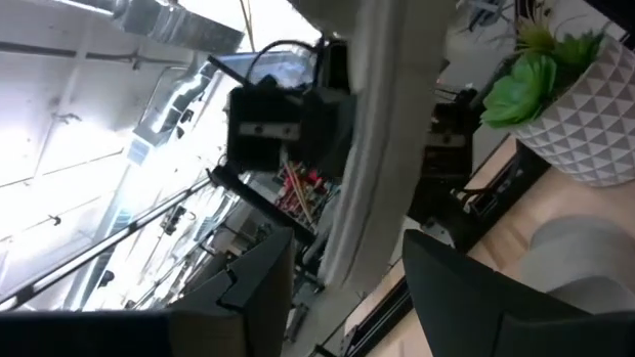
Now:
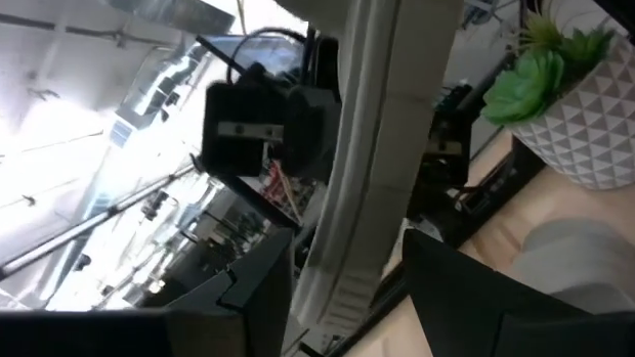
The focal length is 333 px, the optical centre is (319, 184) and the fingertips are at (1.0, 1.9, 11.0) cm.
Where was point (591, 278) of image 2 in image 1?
[593, 272]
